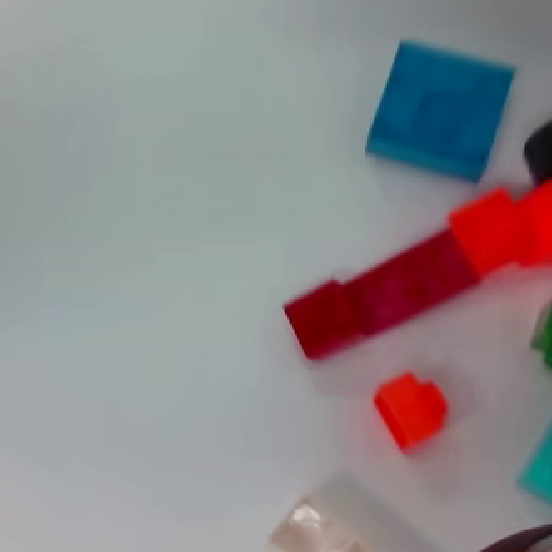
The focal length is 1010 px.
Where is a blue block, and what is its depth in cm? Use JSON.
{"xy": [439, 110], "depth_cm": 27.9}
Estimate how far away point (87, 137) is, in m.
0.295
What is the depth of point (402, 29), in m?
0.297
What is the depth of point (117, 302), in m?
0.278
